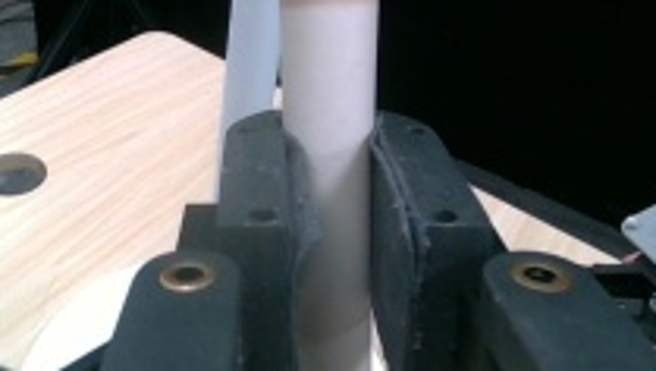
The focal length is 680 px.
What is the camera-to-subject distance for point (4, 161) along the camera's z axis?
1.639 feet

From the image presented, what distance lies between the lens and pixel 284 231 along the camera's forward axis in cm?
7.6

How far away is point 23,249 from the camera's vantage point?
0.44 m

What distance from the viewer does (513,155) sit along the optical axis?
126.1cm

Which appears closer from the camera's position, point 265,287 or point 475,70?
point 265,287

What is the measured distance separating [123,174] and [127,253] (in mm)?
80

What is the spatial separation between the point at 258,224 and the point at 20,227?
1.414 ft

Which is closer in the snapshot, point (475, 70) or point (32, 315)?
point (32, 315)

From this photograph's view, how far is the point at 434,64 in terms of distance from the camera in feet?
4.01

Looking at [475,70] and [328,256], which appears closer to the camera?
[328,256]

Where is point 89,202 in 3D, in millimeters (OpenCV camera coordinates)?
(-175, 13, 487)

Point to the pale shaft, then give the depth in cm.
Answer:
(324, 139), 9.7 cm

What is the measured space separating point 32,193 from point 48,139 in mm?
65

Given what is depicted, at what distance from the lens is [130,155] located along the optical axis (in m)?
0.53

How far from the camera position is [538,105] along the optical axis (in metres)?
1.19

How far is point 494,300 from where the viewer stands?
7.2 cm

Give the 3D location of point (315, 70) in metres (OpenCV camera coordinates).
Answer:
(-0.002, -0.016, 0.093)

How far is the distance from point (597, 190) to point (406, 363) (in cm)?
123.7
